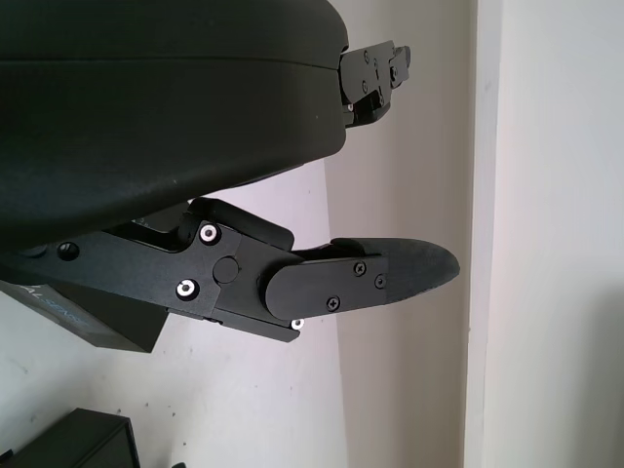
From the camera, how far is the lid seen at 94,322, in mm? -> Around 166mm.
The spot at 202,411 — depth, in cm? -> Around 27.0cm.
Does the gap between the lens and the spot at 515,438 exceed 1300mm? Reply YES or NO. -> NO.
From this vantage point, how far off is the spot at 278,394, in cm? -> Around 37.1cm.
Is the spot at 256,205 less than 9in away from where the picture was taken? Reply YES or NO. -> NO.
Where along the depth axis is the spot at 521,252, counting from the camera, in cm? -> Around 46.0cm.
